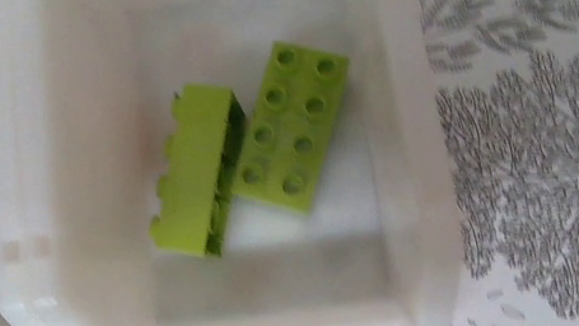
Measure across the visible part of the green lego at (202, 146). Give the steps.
Physical size: about 6.3 cm
Edge pixels: (182, 252), (214, 87)
Size in the image = sqrt((214 - 182)^2 + (252 - 87)^2) = 168 px
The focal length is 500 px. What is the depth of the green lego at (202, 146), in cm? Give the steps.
Depth = focal length * physical size / size in the image = 500 * 6.3 / 168 = 18.8 cm
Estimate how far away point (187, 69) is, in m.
0.23
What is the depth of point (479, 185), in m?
0.20
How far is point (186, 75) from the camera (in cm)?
22.5
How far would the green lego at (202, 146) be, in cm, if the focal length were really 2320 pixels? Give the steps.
Depth = focal length * physical size / size in the image = 2320 * 6.3 / 168 = 87.0 cm
